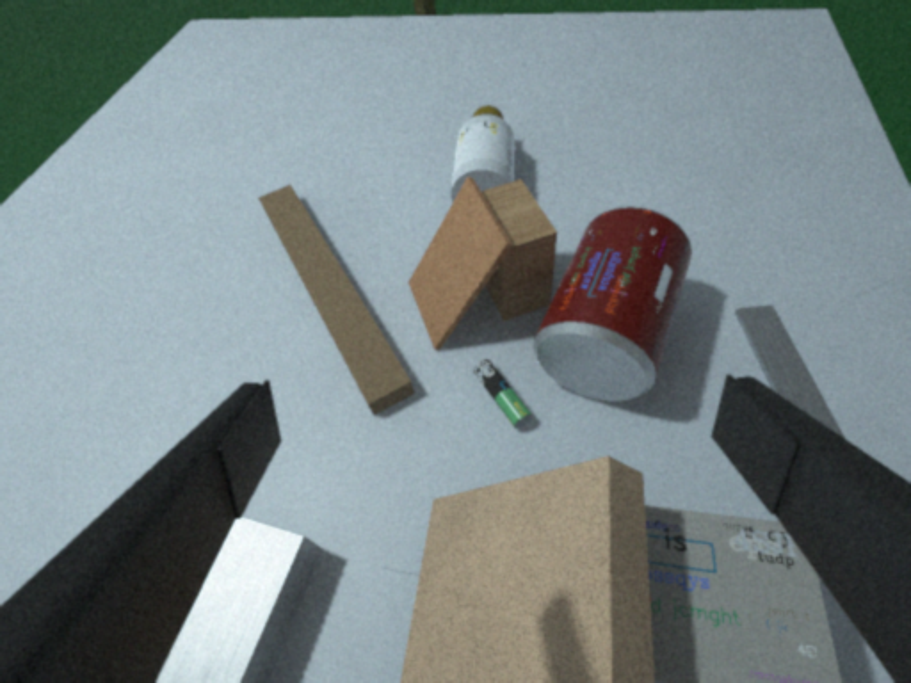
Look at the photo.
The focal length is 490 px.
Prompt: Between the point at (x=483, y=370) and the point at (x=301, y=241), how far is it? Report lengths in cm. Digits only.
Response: 20

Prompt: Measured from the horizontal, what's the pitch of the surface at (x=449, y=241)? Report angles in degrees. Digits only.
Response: 55

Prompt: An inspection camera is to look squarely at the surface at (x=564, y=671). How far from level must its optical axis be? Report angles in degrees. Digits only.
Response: 42

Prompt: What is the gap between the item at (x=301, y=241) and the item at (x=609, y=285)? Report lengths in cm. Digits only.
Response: 8

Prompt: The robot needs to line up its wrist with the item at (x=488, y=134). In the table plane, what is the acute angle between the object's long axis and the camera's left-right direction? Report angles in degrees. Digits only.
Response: 85

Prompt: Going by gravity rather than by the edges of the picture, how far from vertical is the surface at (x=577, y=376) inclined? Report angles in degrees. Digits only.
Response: 0

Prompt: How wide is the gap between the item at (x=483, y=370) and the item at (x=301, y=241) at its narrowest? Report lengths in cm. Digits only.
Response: 4

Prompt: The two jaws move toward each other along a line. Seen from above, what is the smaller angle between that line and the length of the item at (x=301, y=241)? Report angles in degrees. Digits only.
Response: 60

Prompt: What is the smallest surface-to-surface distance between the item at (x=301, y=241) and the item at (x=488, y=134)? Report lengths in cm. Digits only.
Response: 11

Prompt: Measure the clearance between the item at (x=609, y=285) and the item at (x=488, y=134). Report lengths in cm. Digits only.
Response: 8

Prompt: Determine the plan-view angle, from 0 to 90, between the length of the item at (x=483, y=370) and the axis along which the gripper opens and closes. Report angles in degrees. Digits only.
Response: 60

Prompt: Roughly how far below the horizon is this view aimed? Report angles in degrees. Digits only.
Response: 55

